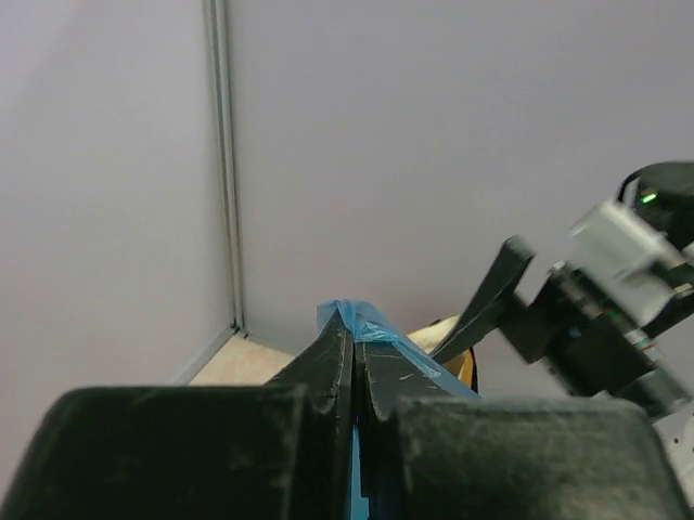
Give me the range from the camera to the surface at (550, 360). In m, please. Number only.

0.316

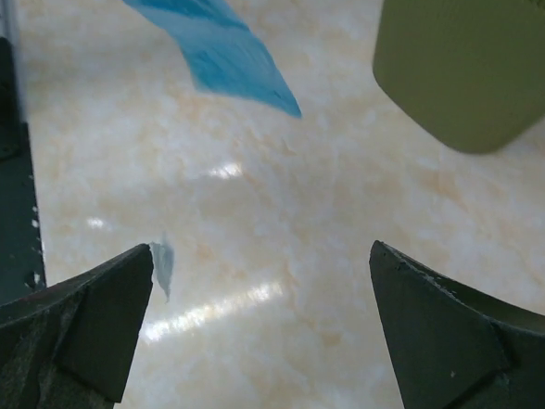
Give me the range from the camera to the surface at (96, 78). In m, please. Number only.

0.487

